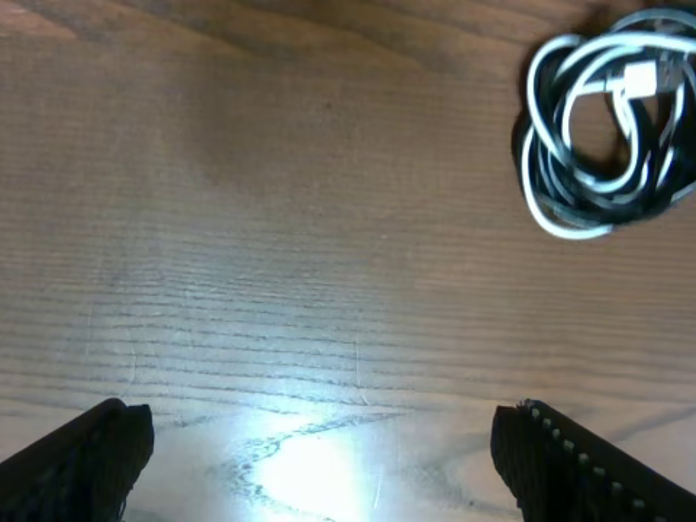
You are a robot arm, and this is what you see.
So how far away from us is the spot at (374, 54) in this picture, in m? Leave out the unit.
0.229
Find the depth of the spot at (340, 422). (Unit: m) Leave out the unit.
0.260
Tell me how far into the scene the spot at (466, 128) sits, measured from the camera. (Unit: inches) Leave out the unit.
9.6
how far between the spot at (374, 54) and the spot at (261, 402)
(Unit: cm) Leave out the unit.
18.7
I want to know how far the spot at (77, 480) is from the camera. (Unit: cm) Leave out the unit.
7.4
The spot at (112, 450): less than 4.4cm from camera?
no
